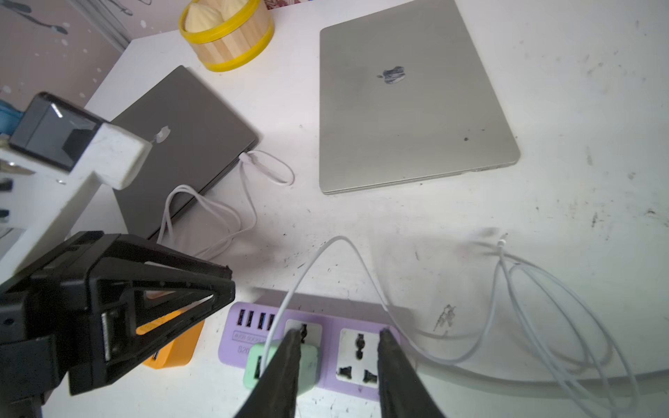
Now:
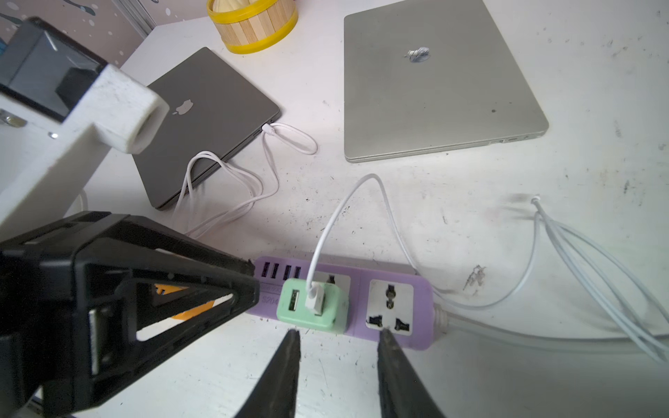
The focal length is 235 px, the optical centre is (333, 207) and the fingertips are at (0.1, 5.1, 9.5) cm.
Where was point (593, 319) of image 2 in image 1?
[555, 361]
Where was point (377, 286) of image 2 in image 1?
[347, 335]
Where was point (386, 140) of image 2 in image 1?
[361, 171]
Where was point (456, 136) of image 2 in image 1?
[430, 167]
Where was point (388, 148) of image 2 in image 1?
[363, 180]
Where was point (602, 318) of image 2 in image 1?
[563, 360]
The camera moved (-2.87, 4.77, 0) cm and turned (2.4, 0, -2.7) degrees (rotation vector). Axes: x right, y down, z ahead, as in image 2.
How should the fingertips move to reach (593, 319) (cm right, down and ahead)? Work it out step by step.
Match in image 1: (555, 361)
Lens distortion: small
With the camera's turn undone = (555, 361) rotated by (-2.4, 0, 2.7) degrees = (554, 386)
Parallax in y = 386 - 319 = 67 px
Pixels from centre = 386 - 207 = 179 px
Depth = (focal length × move down - pixels from centre × move ahead) / parallax = (235 × 4.77 - 179 × 0) / 67 = (1120.95 - 0) / 67 = 1120.95 / 67 = 16.7 cm
Right of the camera ≈ 18.5 cm
Down from the camera ≈ 7.5 cm
Offset = (right, down, depth) - fingertips = (18.5, 7.5, 16.7) - (0.1, 5.1, 9.5) = (18.4, 2.4, 7.2) cm
Between the fingers? no
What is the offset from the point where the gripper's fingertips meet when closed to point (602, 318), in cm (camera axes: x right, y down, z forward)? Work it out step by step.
Match in image 1: (563, 360)
Lens distortion: small
With the camera's turn undone = (563, 360) rotated by (-2.4, 0, 2.7) degrees = (562, 386)
Parallax in y = 386 - 318 = 68 px
Pixels from centre = 386 - 207 = 179 px
Depth = (focal length × move down - pixels from centre × move ahead) / parallax = (235 × 4.77 - 179 × 0) / 68 = (1120.95 - 0) / 68 = 1120.95 / 68 = 16.5 cm
Right of the camera ≈ 19.0 cm
Down from the camera ≈ 7.3 cm
Offset = (right, down, depth) - fingertips = (19.0, 7.3, 16.5) - (0.1, 5.1, 9.5) = (18.9, 2.2, 7.0) cm
Between the fingers? no
